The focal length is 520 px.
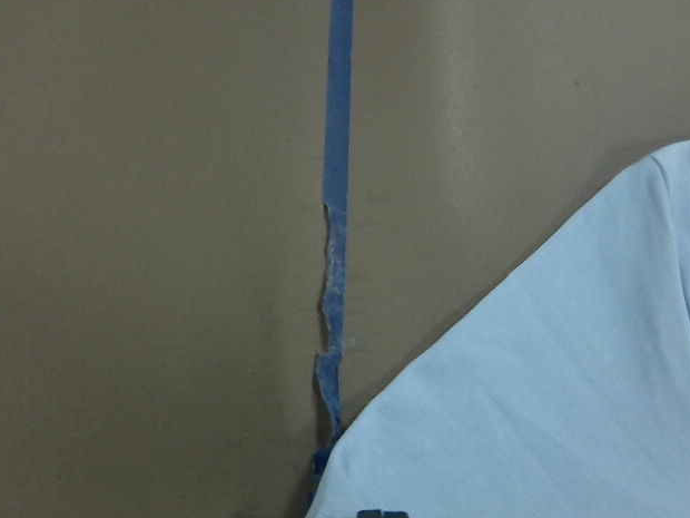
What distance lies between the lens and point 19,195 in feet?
0.56

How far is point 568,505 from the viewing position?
0.625ft

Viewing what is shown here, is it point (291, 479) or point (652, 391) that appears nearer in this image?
point (291, 479)

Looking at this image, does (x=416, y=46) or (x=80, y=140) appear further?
(x=416, y=46)

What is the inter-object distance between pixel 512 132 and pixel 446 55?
46 millimetres

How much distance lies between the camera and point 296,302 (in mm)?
186

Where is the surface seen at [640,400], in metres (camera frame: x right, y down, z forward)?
(0.122, 0.058, 0.212)

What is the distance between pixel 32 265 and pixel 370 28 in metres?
0.17

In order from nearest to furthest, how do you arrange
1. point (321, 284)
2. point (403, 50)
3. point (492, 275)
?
point (321, 284), point (492, 275), point (403, 50)

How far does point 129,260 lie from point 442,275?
0.12 m

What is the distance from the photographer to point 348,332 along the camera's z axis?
18.8 cm

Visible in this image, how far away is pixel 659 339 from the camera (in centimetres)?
22.2

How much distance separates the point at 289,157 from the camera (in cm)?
20.2

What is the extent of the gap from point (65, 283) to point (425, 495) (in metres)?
0.14

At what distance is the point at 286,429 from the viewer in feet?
0.57

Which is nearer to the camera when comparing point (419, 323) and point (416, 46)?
point (419, 323)

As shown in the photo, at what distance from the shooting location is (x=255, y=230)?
19.0 cm

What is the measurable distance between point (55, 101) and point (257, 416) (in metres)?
0.13

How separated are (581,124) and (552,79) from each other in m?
0.03

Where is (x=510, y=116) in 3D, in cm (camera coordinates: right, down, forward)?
(7.6, -6.5, 23.8)

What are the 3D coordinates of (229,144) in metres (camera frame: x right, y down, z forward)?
(-0.044, -0.043, 0.197)

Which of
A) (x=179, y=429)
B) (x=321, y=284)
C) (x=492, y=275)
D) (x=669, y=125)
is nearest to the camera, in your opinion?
(x=179, y=429)

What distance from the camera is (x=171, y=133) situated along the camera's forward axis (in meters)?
0.19
